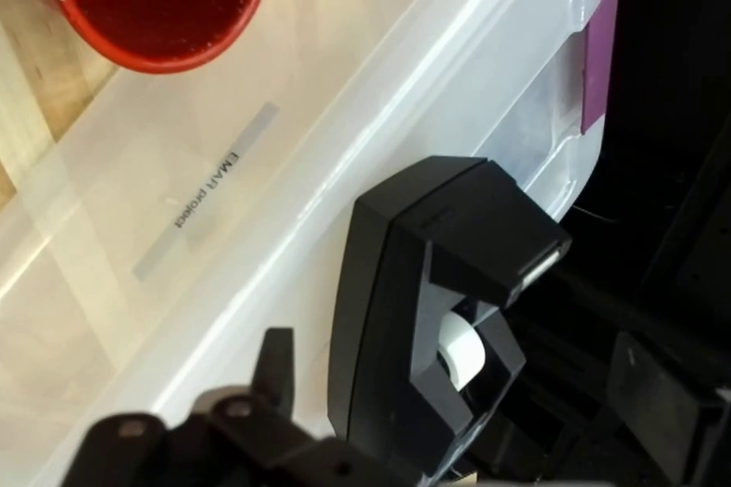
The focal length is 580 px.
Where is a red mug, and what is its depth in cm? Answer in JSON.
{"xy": [161, 36], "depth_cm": 23.7}
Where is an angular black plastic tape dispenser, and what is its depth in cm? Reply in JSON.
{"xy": [454, 240], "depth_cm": 19.3}
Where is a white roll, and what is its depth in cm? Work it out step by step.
Position in the image: (461, 345)
Edges: (442, 356), (481, 340)
Size in the image = √((481 - 442)² + (356 - 340)²) = 42 px
Physical size ≈ 1.9 cm
Distance from the camera = focal length · physical size / size in the image = 580 · 1.9 / 42 = 26.2 cm
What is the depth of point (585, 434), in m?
0.971
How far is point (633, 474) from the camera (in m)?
0.934
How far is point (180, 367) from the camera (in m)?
0.190
